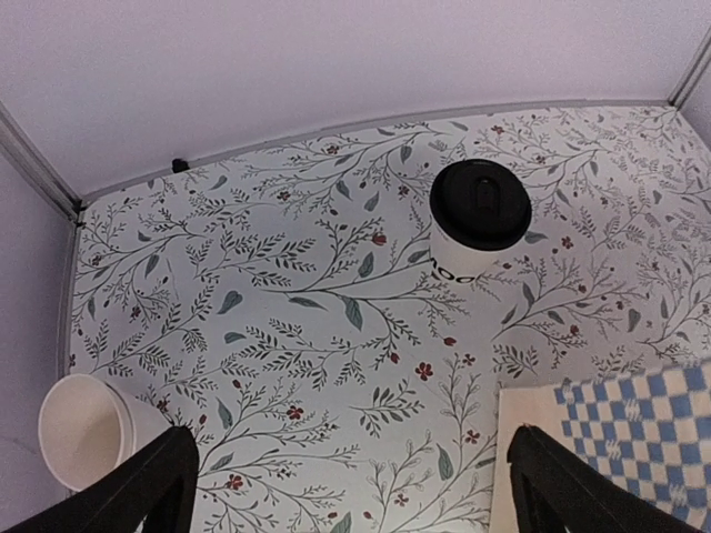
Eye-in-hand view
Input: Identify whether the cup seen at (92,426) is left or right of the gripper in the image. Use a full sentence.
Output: Relative to the gripper, the cup seen at (92,426) is on the left.
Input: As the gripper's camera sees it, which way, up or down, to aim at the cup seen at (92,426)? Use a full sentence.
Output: For pointing at the cup seen at (92,426), the required shift in the wrist image is down.
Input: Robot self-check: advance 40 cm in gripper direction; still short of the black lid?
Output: No
